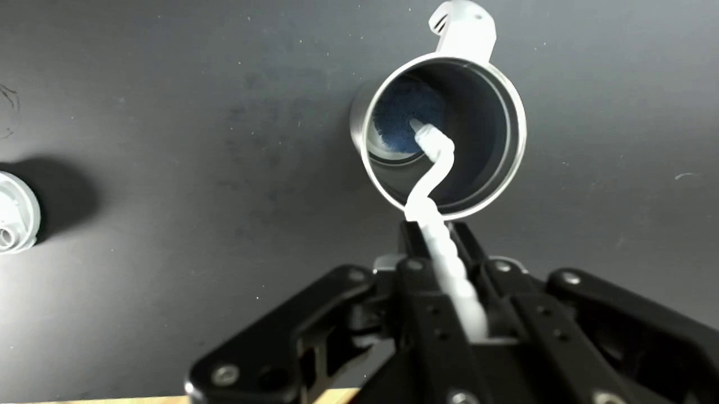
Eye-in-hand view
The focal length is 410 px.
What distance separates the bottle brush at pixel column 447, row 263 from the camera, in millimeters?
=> 139
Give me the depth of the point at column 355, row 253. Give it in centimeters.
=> 47.4
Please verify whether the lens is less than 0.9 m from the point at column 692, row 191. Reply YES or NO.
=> YES
